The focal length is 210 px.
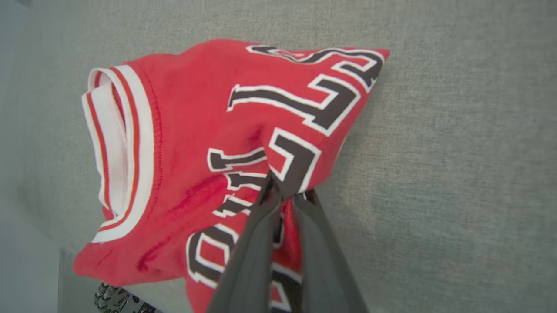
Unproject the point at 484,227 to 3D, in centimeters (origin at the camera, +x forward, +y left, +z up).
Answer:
(9.9, -10.1, -3.5)

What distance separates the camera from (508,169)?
0.097 m

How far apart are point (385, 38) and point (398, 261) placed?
0.125 metres

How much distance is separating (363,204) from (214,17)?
0.587ft

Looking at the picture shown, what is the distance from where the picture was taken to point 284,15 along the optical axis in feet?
0.477

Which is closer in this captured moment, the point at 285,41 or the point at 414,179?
the point at 414,179

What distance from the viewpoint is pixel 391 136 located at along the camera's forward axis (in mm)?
116

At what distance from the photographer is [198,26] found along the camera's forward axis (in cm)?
17.6

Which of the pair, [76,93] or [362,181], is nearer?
[362,181]

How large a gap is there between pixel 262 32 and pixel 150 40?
12.3 centimetres

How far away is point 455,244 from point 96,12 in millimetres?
413

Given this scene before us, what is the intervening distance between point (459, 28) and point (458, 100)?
0.039 meters

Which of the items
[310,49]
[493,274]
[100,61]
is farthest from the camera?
[100,61]

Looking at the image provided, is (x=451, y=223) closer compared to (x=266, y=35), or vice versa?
(x=451, y=223)

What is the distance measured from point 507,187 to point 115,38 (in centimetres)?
34.7

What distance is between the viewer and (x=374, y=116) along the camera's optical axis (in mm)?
120

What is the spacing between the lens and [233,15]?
163mm

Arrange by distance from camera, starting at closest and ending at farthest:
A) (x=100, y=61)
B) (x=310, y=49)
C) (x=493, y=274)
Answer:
(x=493, y=274)
(x=310, y=49)
(x=100, y=61)

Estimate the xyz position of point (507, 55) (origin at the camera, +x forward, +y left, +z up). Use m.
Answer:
(0.099, -0.116, 0.051)

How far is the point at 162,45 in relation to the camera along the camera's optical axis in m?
0.193

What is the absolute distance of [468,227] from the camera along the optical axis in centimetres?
10.2

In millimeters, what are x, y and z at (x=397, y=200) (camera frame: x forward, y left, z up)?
(114, -65, -24)

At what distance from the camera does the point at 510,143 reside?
9.7 centimetres
